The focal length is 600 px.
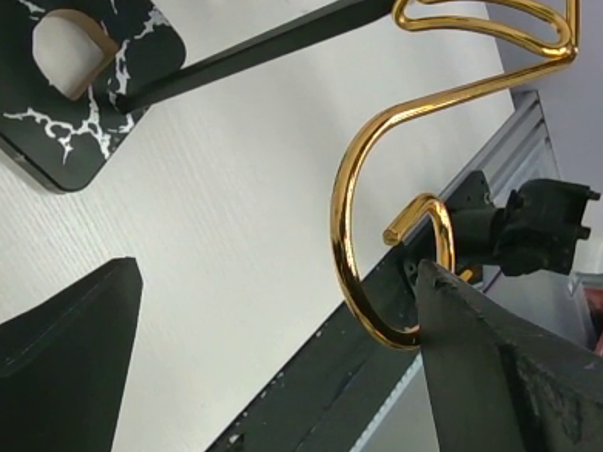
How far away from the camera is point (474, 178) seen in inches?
28.46

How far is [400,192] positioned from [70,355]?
0.549m

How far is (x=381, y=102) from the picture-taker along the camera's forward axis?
60.7cm

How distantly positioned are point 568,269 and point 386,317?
17.6cm

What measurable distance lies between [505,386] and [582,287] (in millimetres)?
966

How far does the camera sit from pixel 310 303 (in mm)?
533

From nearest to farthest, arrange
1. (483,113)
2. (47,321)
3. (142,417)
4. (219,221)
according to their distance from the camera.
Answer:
(47,321) → (142,417) → (219,221) → (483,113)

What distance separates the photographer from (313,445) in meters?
0.529

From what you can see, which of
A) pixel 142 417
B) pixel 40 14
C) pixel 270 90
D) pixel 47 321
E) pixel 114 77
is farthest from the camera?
pixel 270 90

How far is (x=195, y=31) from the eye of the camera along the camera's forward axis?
1.445ft

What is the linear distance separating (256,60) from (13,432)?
0.699 feet

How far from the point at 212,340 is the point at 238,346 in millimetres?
28

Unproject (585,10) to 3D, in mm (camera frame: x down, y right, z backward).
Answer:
(-274, 359, -769)

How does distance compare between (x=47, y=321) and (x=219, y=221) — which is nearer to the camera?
(x=47, y=321)

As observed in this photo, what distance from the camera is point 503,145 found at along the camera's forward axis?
2.600 ft

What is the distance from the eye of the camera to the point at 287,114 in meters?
0.511

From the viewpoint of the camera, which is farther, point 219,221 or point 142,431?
point 219,221

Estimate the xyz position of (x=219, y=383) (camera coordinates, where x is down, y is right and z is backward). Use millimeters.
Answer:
(119, -63, -459)

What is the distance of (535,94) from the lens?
0.866 m

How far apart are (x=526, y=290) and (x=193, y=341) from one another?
540 millimetres

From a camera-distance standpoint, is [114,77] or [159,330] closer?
[114,77]

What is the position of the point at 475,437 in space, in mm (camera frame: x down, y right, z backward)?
(36, 29, -105)

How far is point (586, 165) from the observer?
894 millimetres
